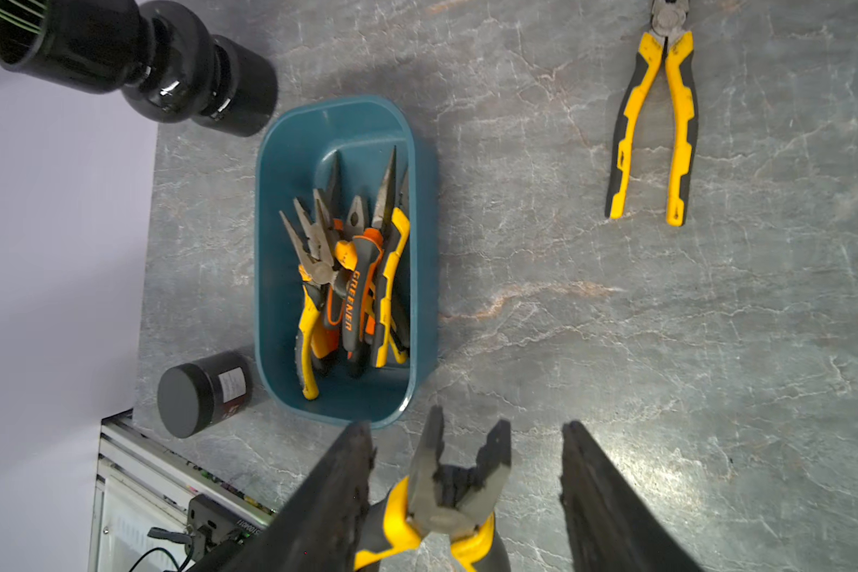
Query: Need to align with the dark teal storage box @ (359, 125): what's my horizontal and vertical correction?
A. 4 in left, 1 in down B. 4 in right, 1 in up C. 4 in left, 1 in up D. 4 in right, 1 in down
Result: C
Query: Ignoring left-right and up-down, how far ahead of the fingers along the gripper's axis is the dark teal storage box @ (359, 125)?
A. 11 in B. 2 in C. 7 in D. 4 in
Result: A
Query: What is the Euclidean distance from the gripper fingertips to the pliers @ (665, 40)?
A. 53 in B. 11 in C. 24 in D. 116 in
Result: B
